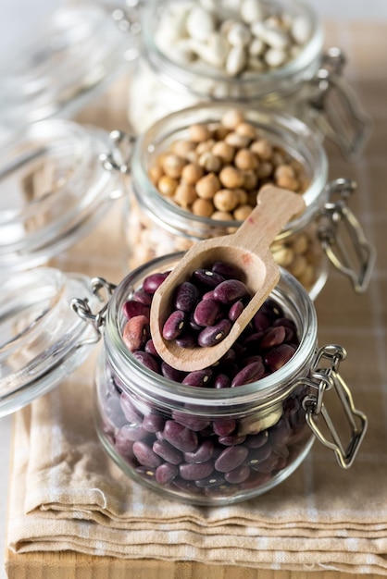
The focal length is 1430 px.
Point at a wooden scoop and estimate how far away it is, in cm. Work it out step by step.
Position in the image: (235, 255)
Edges: (163, 359), (291, 192)
Apparent size = sqrt((291 - 163)^2 + (359 - 192)^2) = 210 px
Actual size ≈ 8.1 cm
Distance = focal length * actual size / apparent size = 1430 * 8.1 / 210 = 55.2 cm
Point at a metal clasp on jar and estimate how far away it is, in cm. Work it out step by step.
Position in the image: (319, 409)
Edges: (320, 348), (346, 468)
Apparent size = sqrt((346 - 320)^2 + (468 - 348)^2) = 123 px
Actual size ≈ 4.7 cm
Distance = focal length * actual size / apparent size = 1430 * 4.7 / 123 = 54.6 cm
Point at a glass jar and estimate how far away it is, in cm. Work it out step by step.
Position in the image: (296, 236)
Edges: (130, 171), (370, 245)
Apparent size = sqrt((370 - 130)^2 + (245 - 171)^2) = 251 px
Actual size ≈ 10.9 cm
Distance = focal length * actual size / apparent size = 1430 * 10.9 / 251 = 62.1 cm
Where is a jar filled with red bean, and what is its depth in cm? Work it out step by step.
Position in the image: (223, 398)
Edges: (98, 359), (365, 431)
Apparent size = sqrt((365 - 98)^2 + (431 - 359)^2) = 277 px
Actual size ≈ 10.3 cm
Distance = focal length * actual size / apparent size = 1430 * 10.3 / 277 = 53.2 cm
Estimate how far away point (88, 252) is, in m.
0.670
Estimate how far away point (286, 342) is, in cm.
54.3
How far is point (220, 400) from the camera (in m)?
0.512
